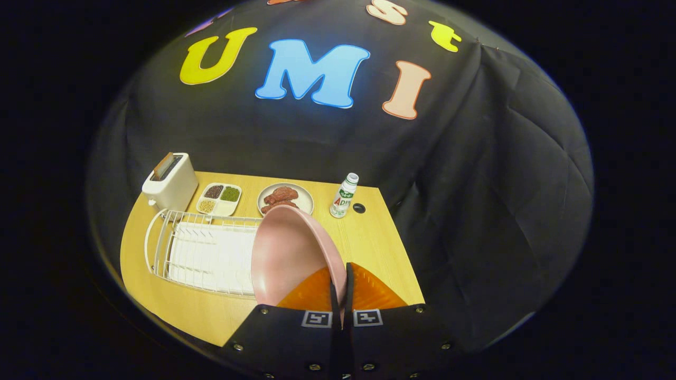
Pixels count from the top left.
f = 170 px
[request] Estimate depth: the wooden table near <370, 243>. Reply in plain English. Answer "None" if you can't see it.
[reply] The depth is 58.5 centimeters.
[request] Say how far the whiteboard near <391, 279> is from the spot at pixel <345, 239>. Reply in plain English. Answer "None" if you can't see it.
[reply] None
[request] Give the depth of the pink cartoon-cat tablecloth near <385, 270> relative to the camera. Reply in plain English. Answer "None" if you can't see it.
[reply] None
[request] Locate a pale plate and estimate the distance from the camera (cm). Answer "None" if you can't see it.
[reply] <304, 200>, 64.7 centimeters
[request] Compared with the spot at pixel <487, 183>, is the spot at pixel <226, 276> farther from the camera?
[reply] Nope
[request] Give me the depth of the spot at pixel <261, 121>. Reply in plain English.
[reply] 53.4 centimeters, roughly.
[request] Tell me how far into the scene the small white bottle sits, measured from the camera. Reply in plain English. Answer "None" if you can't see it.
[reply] 55.4 centimeters or so.
